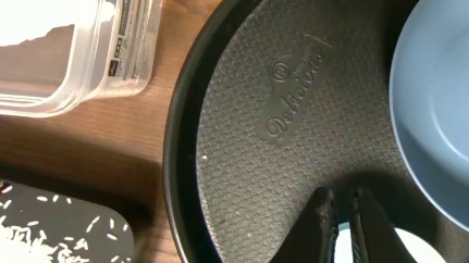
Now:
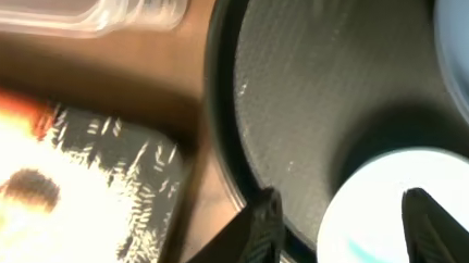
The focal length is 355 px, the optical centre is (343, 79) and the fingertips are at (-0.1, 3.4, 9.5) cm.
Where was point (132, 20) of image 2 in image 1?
[93, 96]
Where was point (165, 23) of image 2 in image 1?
[129, 93]
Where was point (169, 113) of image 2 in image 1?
[124, 183]
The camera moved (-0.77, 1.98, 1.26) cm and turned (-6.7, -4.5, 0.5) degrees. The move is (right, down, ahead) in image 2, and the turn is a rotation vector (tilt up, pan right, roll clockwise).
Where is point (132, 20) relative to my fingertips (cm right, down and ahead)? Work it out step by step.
Match in image 1: (93, 96)
Lens distortion: small
With the camera's turn undone = (93, 96) rotated by (6.7, 4.5, -0.5) degrees = (132, 57)
Disparity in y = 57 − 20 = 37 px
Pixels from centre = 57 − 79 = -22 px
Depth = (focal length × move down − pixels from centre × move ahead) ÷ disparity = (355 × 1.98 − (-22) × 1.26) ÷ 37 = (702.9 − (-27.72)) ÷ 37 = 730.62 ÷ 37 = 19.7 cm
Right of the camera ≈ -11.8 cm
Down from the camera ≈ -3.4 cm
From the fingertips = (right, down, depth) − fingertips = (-11.8, -3.4, 19.7) − (-0.1, 3.4, 9.5) = (-11.7, -6.8, 10.2) cm
Between the fingers? no
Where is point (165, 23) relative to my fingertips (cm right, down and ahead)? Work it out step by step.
Match in image 1: (129, 93)
Lens distortion: small
With the camera's turn undone = (129, 93) rotated by (6.7, 4.5, -0.5) degrees = (165, 53)
Disparity in y = 53 − 23 = 30 px
Pixels from centre = 53 − 79 = -26 px
Depth = (focal length × move down − pixels from centre × move ahead) ÷ disparity = (355 × 1.98 − (-26) × 1.26) ÷ 30 = (702.9 − (-32.76)) ÷ 30 = 735.66 ÷ 30 = 24.5 cm
Right of the camera = (x − centre x) × depth ÷ focal length = (165 − 343) × 24.5 ÷ 355 = -12.3 cm
Down from the camera = (y − centre y) × depth ÷ focal length = (23 − 79) × 24.5 ÷ 355 = -3.9 cm
From the fingertips = (right, down, depth) − fingertips = (-12.3, -3.9, 24.5) − (-0.1, 3.4, 9.5) = (-12.2, -7.3, 15.0) cm
Between the fingers? no
